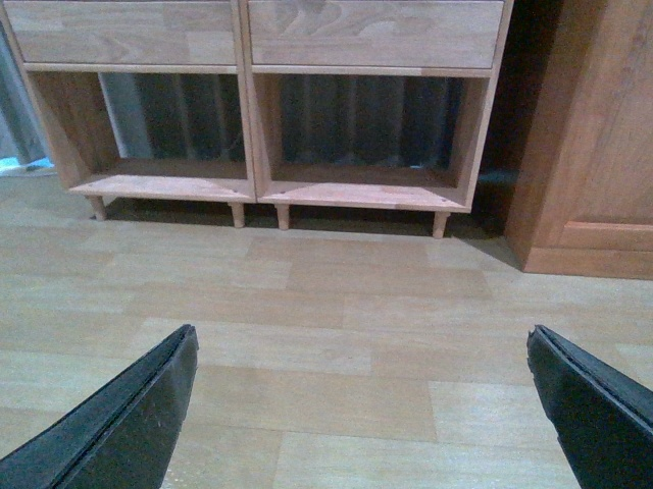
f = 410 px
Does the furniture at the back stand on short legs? Yes, it does.
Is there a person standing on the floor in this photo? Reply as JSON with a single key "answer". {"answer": "no"}
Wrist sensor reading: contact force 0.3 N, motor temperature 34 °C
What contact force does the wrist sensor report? 0.3 N
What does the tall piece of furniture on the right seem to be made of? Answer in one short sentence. It seems to be made of wood.
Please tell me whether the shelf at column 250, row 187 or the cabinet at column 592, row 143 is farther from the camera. The shelf
